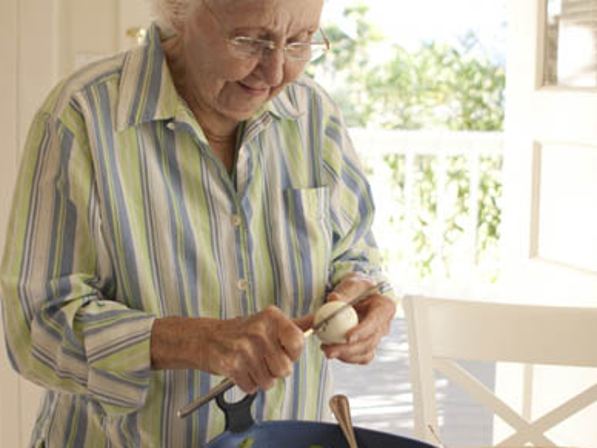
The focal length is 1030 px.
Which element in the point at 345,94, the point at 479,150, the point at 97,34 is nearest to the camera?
the point at 97,34

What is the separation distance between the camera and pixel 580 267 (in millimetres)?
2293

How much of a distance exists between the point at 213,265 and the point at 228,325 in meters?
0.20

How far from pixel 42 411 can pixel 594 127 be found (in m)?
1.32

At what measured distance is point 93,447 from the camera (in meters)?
1.46

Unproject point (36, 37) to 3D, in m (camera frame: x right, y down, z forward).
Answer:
(-0.70, -0.50, 2.82)

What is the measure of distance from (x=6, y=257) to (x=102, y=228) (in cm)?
13

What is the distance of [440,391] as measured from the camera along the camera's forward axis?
15.6ft

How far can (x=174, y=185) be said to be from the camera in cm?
144

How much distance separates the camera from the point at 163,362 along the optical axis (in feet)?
4.30

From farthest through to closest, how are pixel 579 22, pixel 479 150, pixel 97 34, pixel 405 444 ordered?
pixel 479 150
pixel 97 34
pixel 579 22
pixel 405 444

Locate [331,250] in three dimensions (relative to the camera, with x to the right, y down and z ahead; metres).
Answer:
(0.05, 0.04, 1.59)

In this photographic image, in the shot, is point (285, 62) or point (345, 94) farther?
point (345, 94)

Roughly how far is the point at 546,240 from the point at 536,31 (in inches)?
20.0

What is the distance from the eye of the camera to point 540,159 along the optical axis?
8.08 feet

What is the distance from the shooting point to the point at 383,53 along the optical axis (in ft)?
24.8

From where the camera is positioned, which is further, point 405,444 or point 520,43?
point 520,43

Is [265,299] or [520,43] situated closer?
[265,299]

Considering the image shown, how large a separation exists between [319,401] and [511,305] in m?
0.53

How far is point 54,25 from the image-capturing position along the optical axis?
2820 mm

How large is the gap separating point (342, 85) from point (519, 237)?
5238 millimetres

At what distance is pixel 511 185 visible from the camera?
8.49 ft

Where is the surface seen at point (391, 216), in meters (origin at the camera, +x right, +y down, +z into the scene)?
(0.51, -0.04, 5.60)
